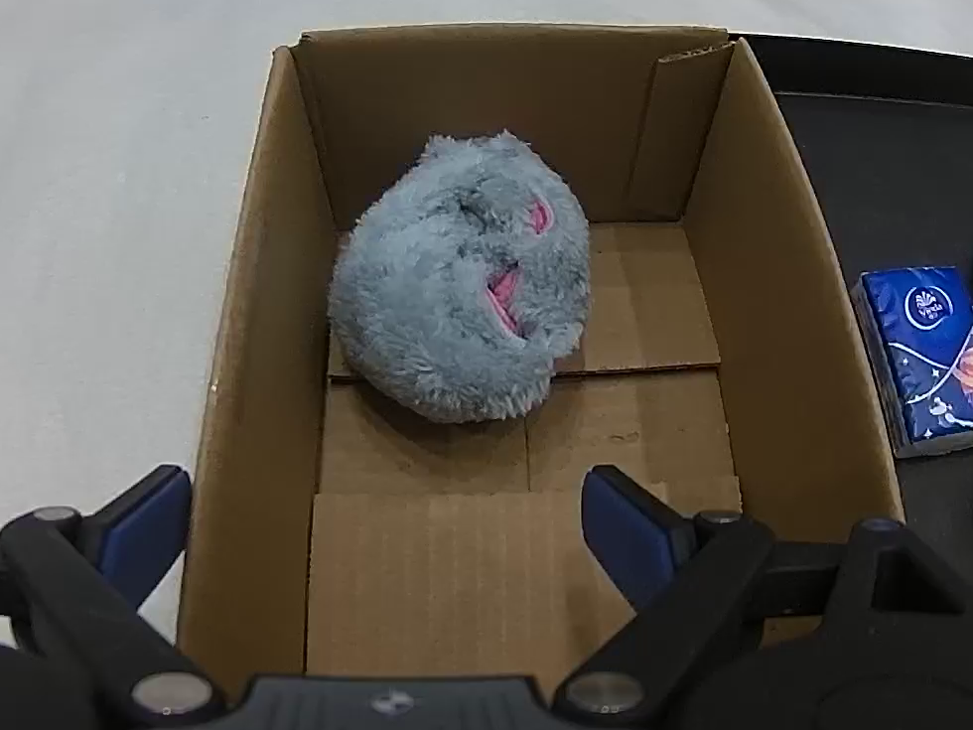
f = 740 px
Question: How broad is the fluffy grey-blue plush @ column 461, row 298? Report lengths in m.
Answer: 0.084 m

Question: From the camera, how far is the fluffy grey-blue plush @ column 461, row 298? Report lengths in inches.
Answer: 8.1 in

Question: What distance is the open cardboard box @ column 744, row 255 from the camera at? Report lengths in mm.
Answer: 222 mm

